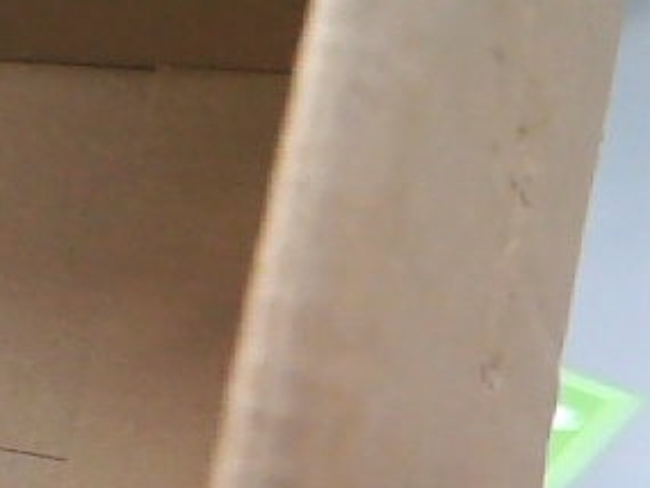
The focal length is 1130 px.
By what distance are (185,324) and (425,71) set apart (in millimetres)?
250

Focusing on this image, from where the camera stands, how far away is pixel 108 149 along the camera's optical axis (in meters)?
0.365

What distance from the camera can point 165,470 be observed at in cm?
33.2

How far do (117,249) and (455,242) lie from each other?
251 mm

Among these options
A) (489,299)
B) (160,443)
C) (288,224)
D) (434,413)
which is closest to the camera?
(288,224)

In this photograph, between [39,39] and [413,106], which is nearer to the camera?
[413,106]

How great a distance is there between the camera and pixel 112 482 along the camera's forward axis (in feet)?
1.095

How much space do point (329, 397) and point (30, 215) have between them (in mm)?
301

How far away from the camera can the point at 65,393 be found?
1.136ft

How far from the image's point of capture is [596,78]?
212 millimetres

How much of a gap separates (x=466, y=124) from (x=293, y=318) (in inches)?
1.67

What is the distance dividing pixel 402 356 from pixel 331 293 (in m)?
0.019

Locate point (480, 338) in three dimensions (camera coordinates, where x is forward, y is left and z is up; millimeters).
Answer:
(133, -18, -11)

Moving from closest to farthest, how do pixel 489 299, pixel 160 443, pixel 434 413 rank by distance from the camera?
pixel 434 413 → pixel 489 299 → pixel 160 443

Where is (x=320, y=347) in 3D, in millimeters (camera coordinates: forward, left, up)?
(83, 0, -8)

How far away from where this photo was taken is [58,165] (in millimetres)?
370

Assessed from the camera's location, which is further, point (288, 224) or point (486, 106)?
point (486, 106)

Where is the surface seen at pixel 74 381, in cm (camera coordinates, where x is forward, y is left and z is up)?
(34.6, 7.7, -4.2)

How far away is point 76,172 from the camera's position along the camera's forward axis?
367mm

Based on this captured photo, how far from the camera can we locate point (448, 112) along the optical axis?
108 mm

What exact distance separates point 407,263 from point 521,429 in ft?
0.260

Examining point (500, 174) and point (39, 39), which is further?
point (39, 39)

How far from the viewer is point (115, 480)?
334 mm
